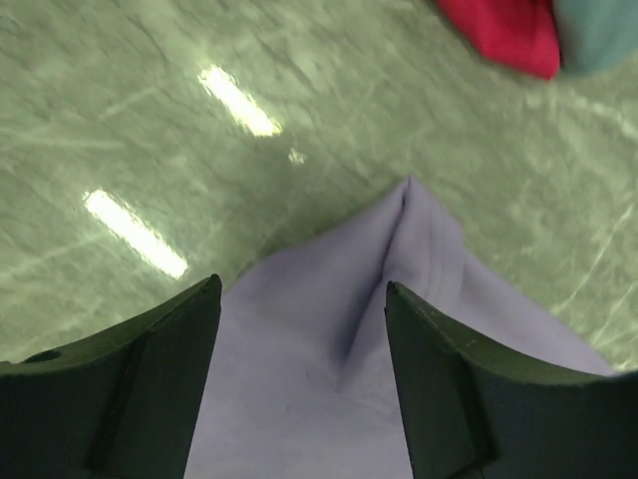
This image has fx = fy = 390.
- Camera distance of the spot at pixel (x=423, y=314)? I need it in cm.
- Looks like 10.6 cm.
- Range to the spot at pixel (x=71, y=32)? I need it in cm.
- Roughly 17.2 cm.
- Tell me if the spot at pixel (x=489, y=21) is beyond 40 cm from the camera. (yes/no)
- No
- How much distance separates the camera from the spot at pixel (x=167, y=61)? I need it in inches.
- The spot at pixel (x=167, y=61) sits about 7.1 in away.
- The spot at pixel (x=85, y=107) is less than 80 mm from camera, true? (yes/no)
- No
